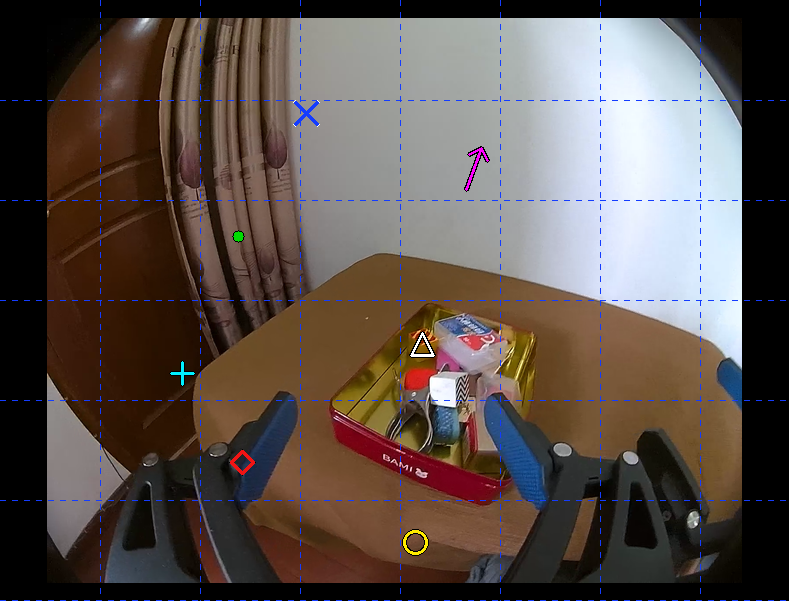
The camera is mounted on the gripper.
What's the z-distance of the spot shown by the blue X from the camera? ~0.650 meters
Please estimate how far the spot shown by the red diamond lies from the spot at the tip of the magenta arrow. ~0.700 meters
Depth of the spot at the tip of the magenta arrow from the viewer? ~0.526 meters
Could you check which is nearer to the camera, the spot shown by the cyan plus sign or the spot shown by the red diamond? the spot shown by the red diamond
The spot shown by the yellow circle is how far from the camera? ~0.172 meters
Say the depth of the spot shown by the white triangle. ~0.350 meters
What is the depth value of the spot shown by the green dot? ~0.710 meters
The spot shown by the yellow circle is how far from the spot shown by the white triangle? ~0.242 meters
